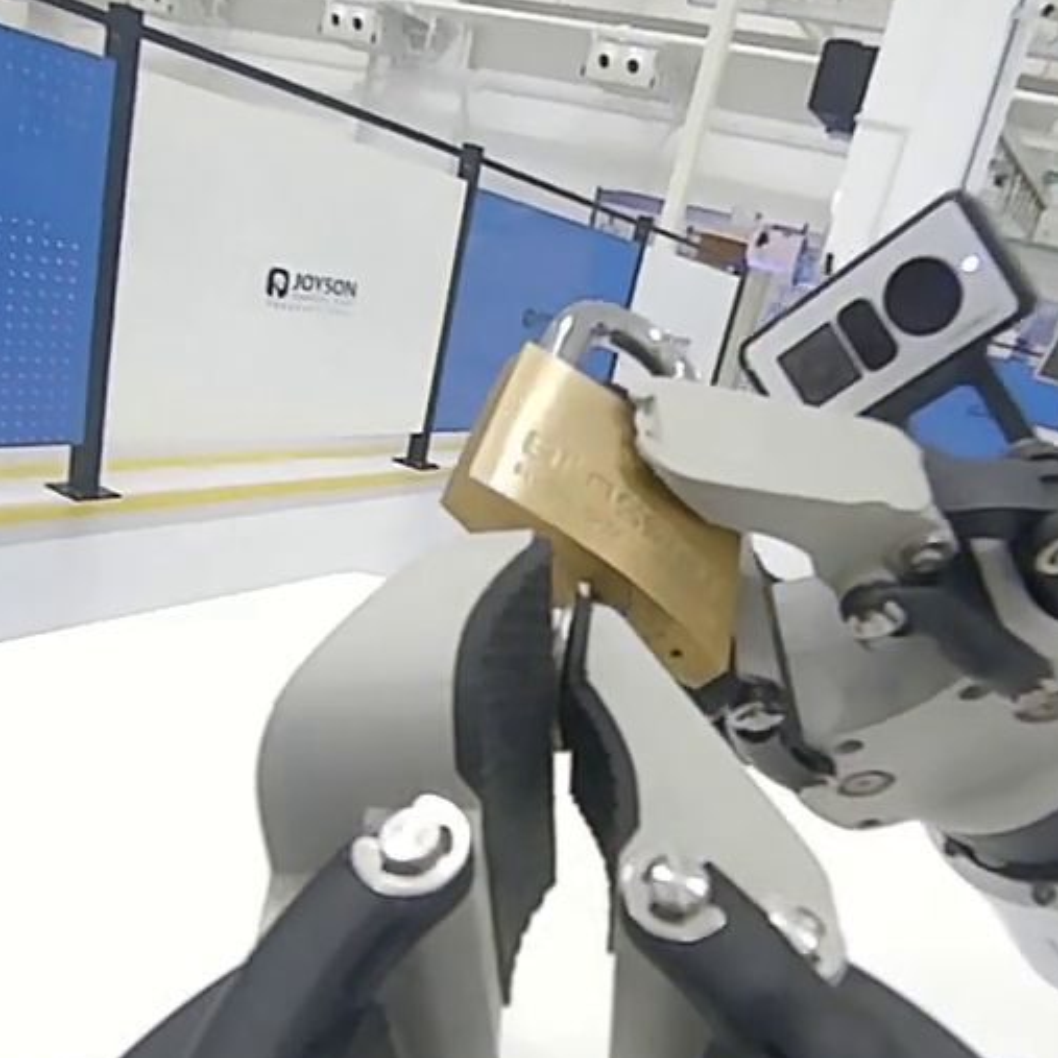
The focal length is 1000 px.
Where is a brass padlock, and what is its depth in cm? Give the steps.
Location: (585, 497)
Opposite edges: (499, 377), (737, 571)
Size in pixels = sqrt((737 - 499)**2 + (571 - 377)**2) = 307 px
Actual size ~ 4.3 cm
Distance from the camera = focal length * actual size / size in pixels = 1000 * 4.3 / 307 = 14.0 cm
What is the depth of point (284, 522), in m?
2.767
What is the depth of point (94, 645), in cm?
56.6
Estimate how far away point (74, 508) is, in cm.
242.5
